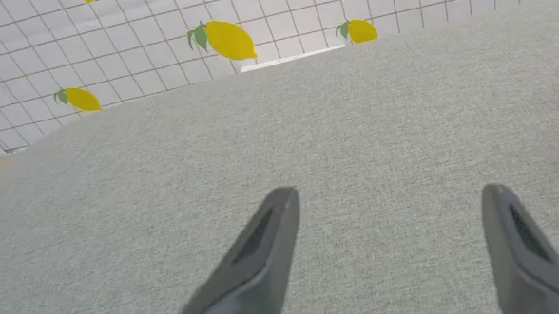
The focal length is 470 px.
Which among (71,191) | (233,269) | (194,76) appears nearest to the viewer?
(233,269)

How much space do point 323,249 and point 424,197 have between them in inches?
2.28

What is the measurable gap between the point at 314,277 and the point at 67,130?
350mm

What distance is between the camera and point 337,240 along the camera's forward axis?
0.232 metres

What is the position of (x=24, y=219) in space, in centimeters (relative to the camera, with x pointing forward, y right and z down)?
(36.3, -17.6, 4.4)

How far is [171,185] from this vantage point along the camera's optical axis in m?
0.323

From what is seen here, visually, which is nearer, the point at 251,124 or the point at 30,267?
the point at 30,267

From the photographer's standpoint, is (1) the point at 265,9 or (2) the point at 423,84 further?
(1) the point at 265,9

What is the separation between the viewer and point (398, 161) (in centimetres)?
26.0

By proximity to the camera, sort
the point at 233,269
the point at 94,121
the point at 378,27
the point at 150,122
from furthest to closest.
the point at 378,27 → the point at 94,121 → the point at 150,122 → the point at 233,269

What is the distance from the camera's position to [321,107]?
1.107 ft

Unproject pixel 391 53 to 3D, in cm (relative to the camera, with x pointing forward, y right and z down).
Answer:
(38.1, 9.3, -8.8)

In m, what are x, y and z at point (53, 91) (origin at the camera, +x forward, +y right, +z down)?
(1.052, -0.450, -0.134)

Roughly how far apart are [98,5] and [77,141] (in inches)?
22.32

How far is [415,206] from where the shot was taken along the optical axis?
0.752 ft

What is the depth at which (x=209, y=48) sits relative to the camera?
96.3cm

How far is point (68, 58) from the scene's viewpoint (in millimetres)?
999

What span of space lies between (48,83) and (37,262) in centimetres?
82.0

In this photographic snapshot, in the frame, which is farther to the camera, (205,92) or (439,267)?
(205,92)

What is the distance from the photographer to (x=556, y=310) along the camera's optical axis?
0.215 ft

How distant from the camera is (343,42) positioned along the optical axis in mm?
930

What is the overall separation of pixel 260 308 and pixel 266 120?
0.890 feet

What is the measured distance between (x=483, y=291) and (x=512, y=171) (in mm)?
74
